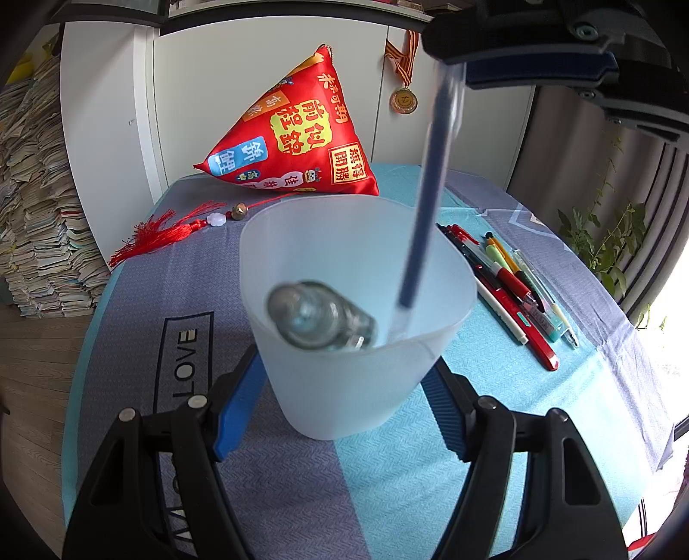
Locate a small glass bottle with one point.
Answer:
(318,316)

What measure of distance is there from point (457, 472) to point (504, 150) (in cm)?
90.9

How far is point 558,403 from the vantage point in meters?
0.13

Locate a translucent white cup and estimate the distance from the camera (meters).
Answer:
[361, 254], 0.108 meters

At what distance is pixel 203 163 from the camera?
0.20 m

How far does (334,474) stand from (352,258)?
10.3cm

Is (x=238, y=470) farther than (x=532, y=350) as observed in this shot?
No

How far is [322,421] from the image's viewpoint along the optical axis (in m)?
0.10

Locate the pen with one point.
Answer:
(431, 194)

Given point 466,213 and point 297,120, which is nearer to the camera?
point 297,120

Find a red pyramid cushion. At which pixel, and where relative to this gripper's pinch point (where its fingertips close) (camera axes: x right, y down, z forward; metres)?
[301, 138], offset (-0.044, -0.178, 0.103)

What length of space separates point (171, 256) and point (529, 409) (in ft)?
1.02

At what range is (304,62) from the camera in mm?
231

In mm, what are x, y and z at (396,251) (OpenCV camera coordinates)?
(21, -12, 106)

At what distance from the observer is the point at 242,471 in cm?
9.7

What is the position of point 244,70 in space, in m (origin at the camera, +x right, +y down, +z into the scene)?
(-0.212, -0.443, 0.390)

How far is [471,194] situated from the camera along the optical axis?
14.61 inches

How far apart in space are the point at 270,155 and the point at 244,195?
0.280 feet

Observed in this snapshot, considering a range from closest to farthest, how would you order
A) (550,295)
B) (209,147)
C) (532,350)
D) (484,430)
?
(484,430)
(532,350)
(550,295)
(209,147)

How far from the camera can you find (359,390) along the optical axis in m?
0.07

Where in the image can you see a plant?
(606, 243)

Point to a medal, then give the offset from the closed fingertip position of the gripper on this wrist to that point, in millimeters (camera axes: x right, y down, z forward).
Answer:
[405,99], offset (140, -467, 378)

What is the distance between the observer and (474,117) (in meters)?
0.58
